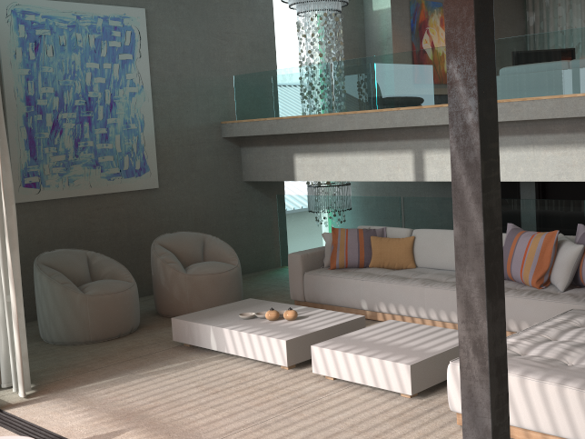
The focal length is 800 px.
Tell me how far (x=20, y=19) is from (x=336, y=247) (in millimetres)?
3919

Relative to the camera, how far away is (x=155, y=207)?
9.44m

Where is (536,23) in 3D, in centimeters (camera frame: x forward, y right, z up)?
(1482, 459, 369)

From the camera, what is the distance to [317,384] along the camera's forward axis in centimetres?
568

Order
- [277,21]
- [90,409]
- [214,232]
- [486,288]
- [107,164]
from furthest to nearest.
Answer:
1. [277,21]
2. [214,232]
3. [107,164]
4. [90,409]
5. [486,288]

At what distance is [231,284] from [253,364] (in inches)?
77.7

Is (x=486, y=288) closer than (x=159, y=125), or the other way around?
(x=486, y=288)

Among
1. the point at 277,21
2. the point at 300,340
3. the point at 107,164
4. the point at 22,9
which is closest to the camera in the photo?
the point at 300,340

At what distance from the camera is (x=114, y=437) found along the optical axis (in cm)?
496

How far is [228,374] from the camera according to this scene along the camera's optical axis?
608 centimetres

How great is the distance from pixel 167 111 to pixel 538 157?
4.39 metres

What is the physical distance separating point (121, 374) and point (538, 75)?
439cm

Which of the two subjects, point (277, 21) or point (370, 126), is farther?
point (277, 21)

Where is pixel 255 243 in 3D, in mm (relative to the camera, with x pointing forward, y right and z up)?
(10524, -476, -306)

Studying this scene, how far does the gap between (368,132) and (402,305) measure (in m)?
2.38

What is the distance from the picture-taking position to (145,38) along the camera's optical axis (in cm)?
922

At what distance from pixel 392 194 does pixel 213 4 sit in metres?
3.38

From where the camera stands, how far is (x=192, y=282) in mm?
8018

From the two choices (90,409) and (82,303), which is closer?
(90,409)

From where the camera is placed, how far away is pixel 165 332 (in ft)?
24.8

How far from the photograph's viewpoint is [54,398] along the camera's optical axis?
582cm

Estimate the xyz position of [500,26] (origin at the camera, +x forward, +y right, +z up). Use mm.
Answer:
(14468, 3821, 3532)

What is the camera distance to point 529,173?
737 cm
